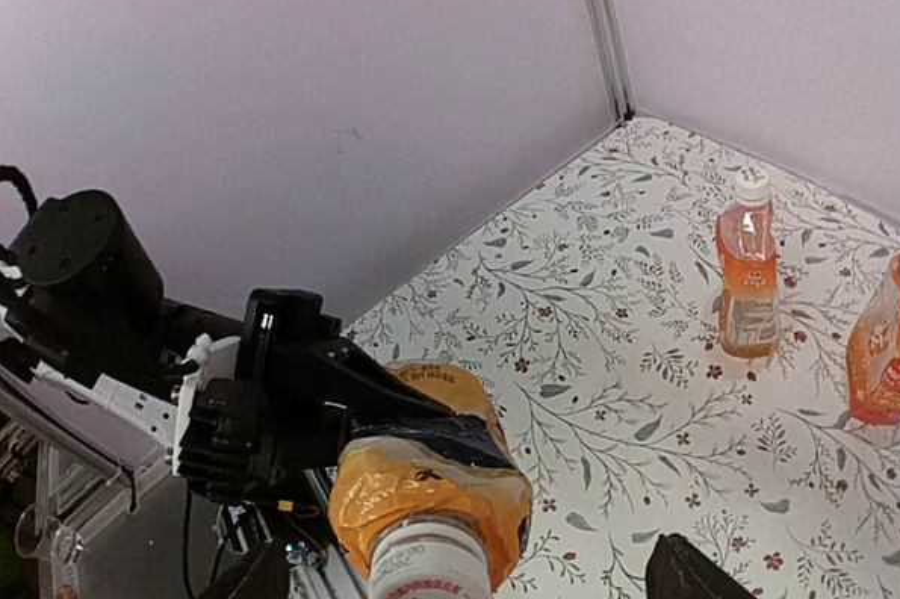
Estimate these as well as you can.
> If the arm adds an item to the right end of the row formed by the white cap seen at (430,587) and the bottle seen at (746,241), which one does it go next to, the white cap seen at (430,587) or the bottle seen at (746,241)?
The bottle.
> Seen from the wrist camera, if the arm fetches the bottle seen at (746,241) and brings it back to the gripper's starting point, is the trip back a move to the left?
Yes.
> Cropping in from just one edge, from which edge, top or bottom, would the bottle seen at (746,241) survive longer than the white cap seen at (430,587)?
Bottom.
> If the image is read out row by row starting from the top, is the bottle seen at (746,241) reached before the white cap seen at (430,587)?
Yes.
